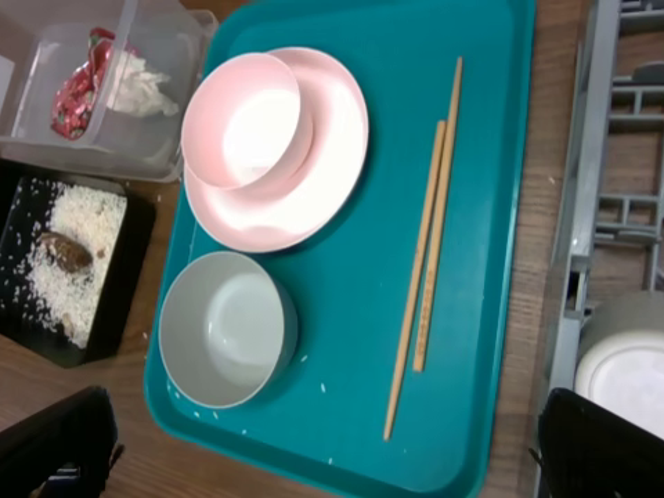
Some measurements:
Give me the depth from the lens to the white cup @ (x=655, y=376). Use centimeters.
18.3 cm.
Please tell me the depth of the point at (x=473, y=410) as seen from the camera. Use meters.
0.307 m.
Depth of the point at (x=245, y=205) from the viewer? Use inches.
16.0 in.
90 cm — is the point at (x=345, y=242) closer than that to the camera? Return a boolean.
True
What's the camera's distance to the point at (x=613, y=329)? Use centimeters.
19.9 cm.
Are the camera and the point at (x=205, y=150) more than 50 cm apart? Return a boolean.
False
